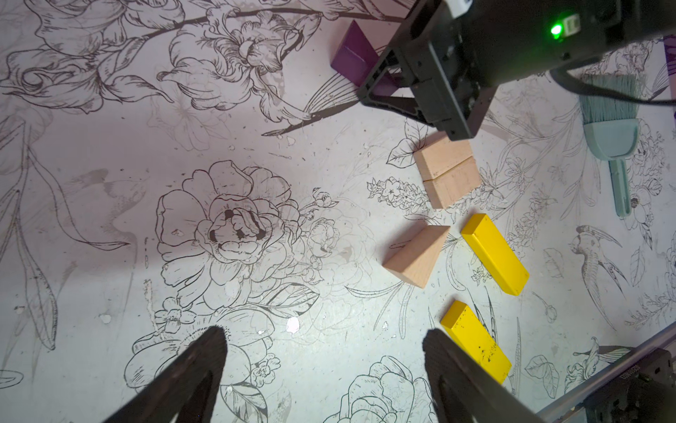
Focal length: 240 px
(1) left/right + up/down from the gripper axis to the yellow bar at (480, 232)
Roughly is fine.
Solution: right 16 centimetres; down 5 centimetres
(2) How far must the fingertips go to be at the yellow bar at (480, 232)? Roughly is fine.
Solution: roughly 22 centimetres
